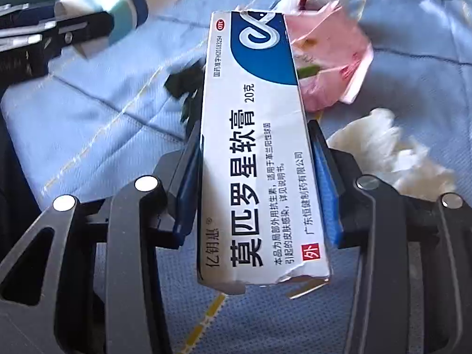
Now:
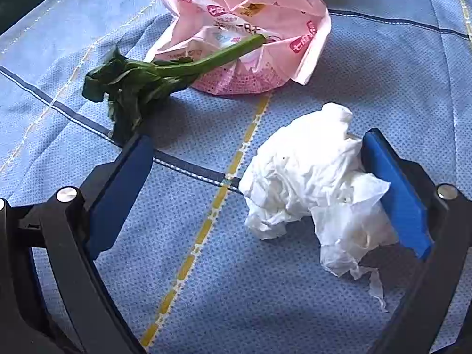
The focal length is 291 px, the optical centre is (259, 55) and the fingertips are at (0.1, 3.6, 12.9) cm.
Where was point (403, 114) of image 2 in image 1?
[430, 129]
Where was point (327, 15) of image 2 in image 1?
[369, 49]
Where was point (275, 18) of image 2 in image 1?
[327, 51]
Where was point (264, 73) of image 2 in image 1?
[318, 94]
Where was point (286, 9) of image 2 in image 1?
[336, 44]
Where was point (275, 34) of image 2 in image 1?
[327, 63]
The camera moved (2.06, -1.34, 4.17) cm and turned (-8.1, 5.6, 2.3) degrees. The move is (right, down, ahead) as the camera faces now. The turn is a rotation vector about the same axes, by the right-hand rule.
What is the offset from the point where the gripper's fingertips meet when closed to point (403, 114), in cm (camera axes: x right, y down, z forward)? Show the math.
In image 1: (430, 129)
Lens distortion: too large to triangulate
Depth by eye ≈ 16.0 cm
Right of the camera ≈ 8.8 cm
Down from the camera ≈ 3.6 cm
Offset = (right, down, depth) − fingertips = (8.8, 3.6, 16.0) − (0.1, 3.6, 12.9) = (8.7, 0.0, 3.1) cm
Would closing now pinch that exact spot? no
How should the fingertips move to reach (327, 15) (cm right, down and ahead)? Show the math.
In image 1: (369, 49)
Lens distortion: too large to triangulate
Depth by eye ≈ 16.7 cm
Right of the camera = (x − centre x) × depth / focal length = (327 − 259) × 16.7 / 291 = 3.9 cm
Down from the camera = (y − centre y) × depth / focal length = (15 − 55) × 16.7 / 291 = -2.3 cm
Offset = (right, down, depth) − fingertips = (3.9, -2.3, 16.7) − (0.1, 3.6, 12.9) = (3.8, -5.9, 3.8) cm
Would closing now pinch that exact spot? no
